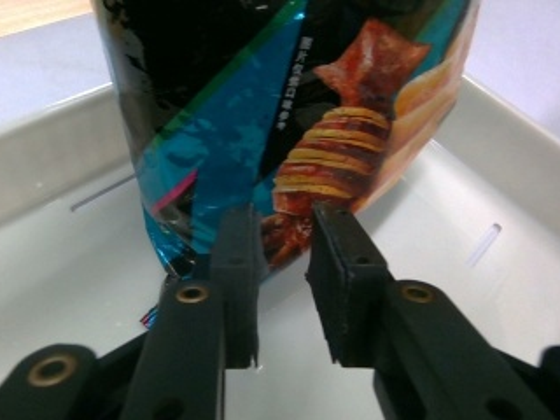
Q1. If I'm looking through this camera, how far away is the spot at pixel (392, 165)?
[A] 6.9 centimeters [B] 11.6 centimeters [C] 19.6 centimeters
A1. [B]

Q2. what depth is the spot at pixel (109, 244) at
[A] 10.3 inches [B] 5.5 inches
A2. [B]

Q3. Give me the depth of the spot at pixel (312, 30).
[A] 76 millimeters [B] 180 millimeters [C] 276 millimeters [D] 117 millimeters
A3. [A]

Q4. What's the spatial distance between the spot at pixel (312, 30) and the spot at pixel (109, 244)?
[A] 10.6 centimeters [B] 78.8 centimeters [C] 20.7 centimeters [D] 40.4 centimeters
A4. [A]

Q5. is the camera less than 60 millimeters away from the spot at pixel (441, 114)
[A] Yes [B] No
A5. [B]

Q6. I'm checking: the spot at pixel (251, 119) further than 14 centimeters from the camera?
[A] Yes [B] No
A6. [B]

